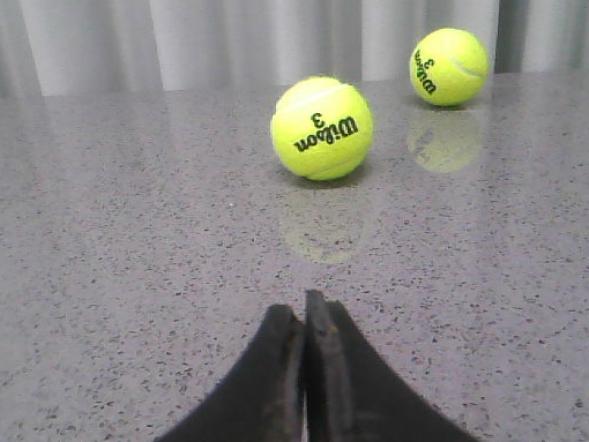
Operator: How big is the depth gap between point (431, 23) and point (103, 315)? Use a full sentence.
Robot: Seen from the camera, point (431, 23) lies further off than point (103, 315) by about 33.2 cm.
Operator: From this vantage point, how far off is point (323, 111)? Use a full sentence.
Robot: From where the picture was taken, point (323, 111) is about 33.1 cm away.
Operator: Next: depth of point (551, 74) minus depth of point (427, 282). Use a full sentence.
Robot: Compared with point (427, 282), point (551, 74) is farther from the lens by 33.0 cm.
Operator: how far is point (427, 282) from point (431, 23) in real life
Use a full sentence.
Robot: Point (427, 282) lies at a distance from point (431, 23) of about 40.7 cm.
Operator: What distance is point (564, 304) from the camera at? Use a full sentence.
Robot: Point (564, 304) sits 24.1 cm from the camera.
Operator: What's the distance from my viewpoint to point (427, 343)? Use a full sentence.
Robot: The z-distance from the camera to point (427, 343) is 22.4 cm.
